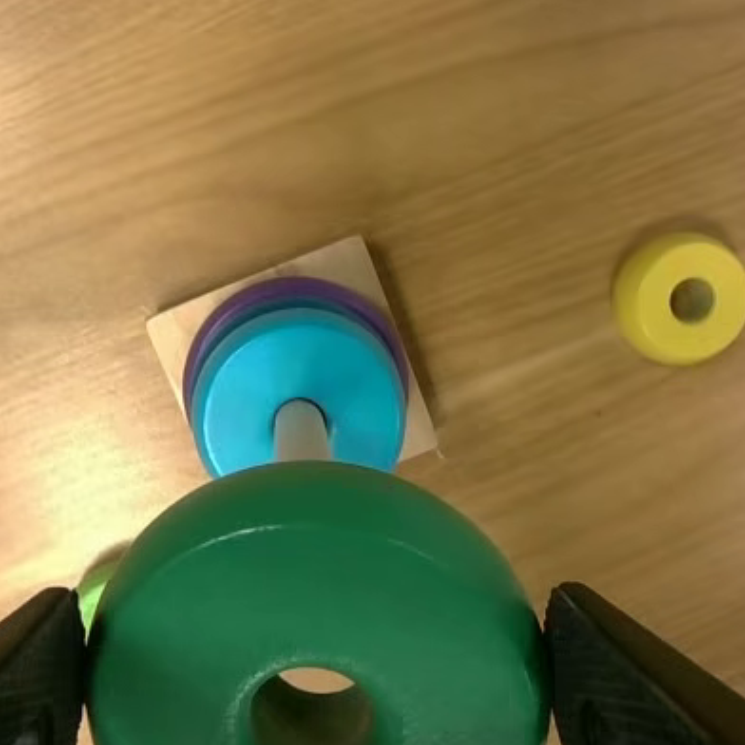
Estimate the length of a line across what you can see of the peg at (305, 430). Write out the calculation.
Actual size ≈ 1.4 cm
Endpoints: (274, 430), (325, 430)
Apparent size = 325 - 274 = 51 px
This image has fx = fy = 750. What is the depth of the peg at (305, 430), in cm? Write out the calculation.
Distance = focal length · actual size / apparent size = 750 · 1.4 / 51 = 20.6 cm
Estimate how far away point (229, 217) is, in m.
0.280
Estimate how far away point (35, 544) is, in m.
0.298
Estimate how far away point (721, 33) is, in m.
0.276
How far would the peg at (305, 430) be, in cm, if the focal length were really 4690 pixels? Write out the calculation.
Distance = focal length · actual size / apparent size = 4690 · 1.4 / 51 = 128.7 cm
